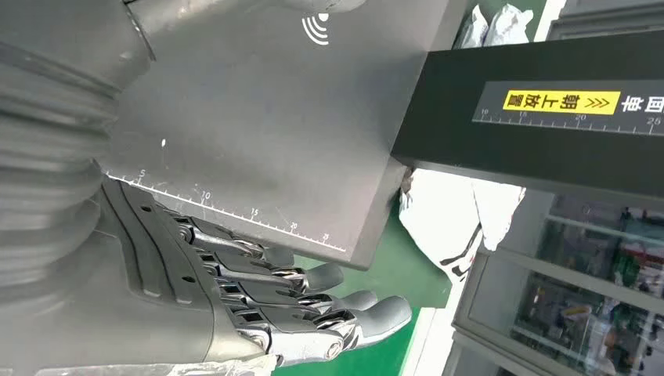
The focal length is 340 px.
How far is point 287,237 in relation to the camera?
34.1 cm

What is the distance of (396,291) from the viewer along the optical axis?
1.825ft

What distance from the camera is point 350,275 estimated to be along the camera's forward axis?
461mm
